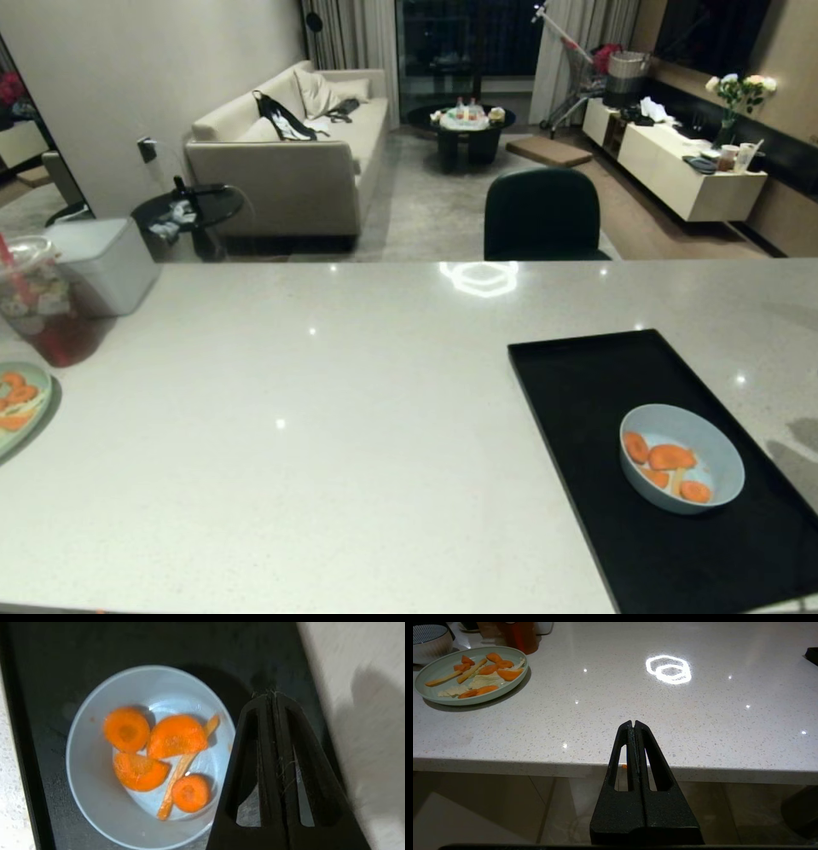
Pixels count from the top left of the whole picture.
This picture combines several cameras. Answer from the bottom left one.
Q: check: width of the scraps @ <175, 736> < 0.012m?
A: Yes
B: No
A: B
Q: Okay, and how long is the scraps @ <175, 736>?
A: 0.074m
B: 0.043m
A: B
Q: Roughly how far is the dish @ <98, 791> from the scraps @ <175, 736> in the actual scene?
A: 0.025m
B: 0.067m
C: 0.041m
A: B
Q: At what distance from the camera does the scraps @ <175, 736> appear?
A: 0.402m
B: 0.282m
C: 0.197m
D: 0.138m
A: B
